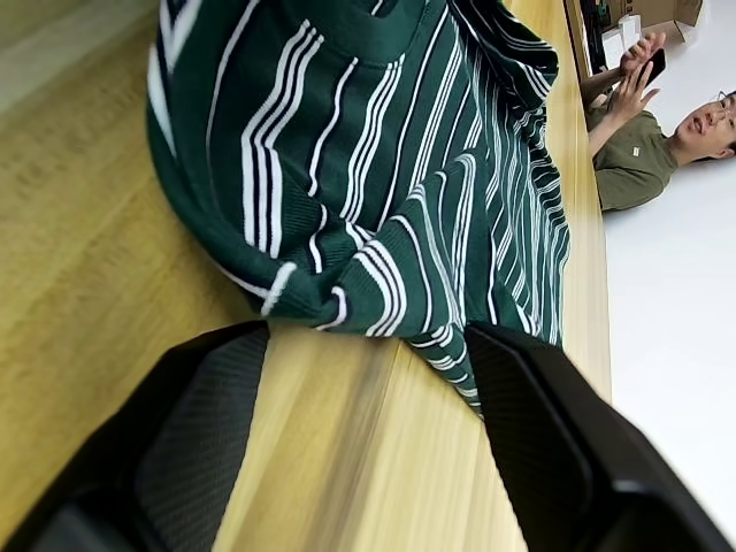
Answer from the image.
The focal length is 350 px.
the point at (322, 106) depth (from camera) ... 0.12 metres
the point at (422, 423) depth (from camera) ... 0.16 metres
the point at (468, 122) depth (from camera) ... 0.22 metres
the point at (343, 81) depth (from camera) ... 0.12 metres
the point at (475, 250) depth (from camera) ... 0.21 metres
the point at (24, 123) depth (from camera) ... 0.07 metres
